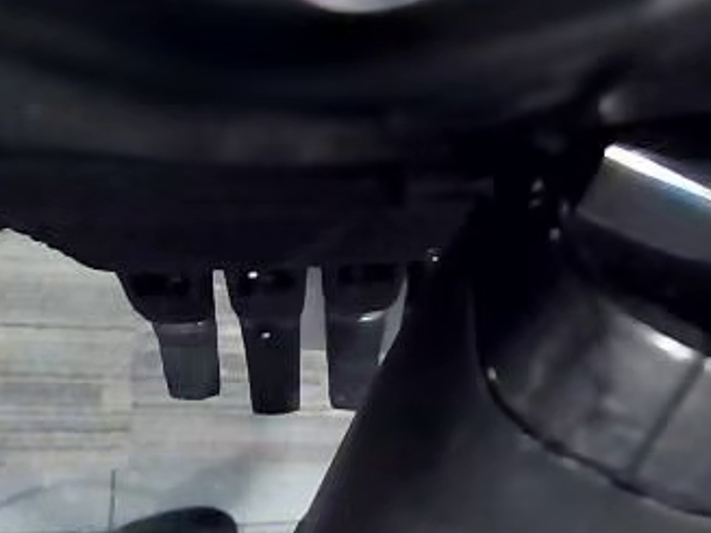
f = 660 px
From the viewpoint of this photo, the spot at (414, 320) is 6.7 cm away.
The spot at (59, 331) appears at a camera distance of 62.9 cm.
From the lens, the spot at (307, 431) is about 65.1 cm away.
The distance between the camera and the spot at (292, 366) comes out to 16.4 cm.
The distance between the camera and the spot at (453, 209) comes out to 7.4 cm.
